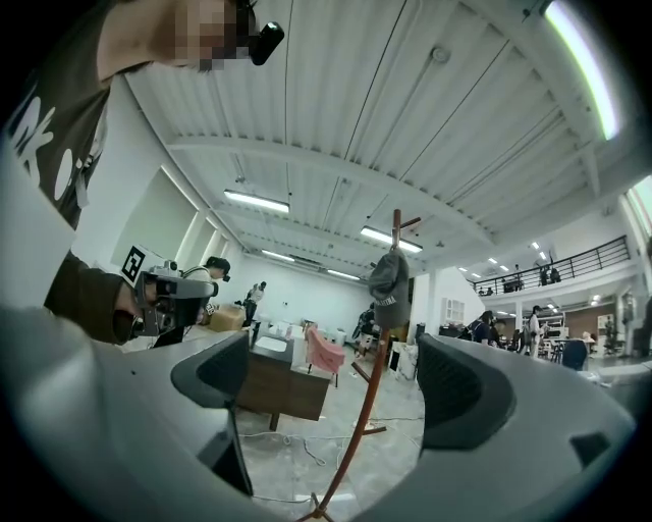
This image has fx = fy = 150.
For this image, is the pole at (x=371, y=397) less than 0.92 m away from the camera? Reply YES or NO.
YES
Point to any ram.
I can't tell, because I don't see any ram.
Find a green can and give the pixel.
I don't see the green can anywhere in the frame.
